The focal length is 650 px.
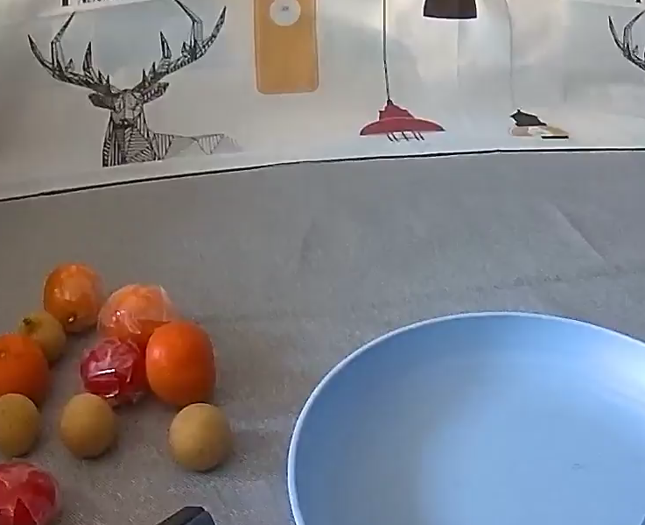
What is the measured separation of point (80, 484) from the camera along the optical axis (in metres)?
0.250

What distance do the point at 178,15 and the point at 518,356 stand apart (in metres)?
0.468

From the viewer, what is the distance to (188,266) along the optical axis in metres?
0.403

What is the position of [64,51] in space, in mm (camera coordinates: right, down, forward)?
(-253, -207, 574)

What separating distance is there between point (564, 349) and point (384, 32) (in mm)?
427

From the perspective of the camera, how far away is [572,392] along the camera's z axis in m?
0.283

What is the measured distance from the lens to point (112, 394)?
0.923 ft

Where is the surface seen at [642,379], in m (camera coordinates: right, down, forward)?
(0.149, 0.052, 0.275)

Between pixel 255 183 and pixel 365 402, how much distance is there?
0.910 feet

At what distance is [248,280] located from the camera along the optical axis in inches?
15.29

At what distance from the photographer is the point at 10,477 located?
217mm

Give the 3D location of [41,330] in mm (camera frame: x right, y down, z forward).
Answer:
(-145, 30, 311)

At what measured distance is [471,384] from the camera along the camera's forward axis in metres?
0.289

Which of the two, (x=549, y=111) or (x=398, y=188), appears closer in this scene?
(x=398, y=188)

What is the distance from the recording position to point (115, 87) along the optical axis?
23.23 inches

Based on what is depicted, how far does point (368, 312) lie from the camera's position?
35.8cm

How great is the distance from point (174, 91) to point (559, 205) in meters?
0.363

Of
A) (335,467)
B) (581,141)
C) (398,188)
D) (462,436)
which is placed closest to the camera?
(335,467)

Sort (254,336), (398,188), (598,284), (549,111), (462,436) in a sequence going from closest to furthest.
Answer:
(462,436), (254,336), (598,284), (398,188), (549,111)

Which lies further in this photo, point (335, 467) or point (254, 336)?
point (254, 336)

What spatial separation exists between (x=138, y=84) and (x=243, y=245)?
0.265 metres

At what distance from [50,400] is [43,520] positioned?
8.7 centimetres

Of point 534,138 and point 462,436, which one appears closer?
point 462,436
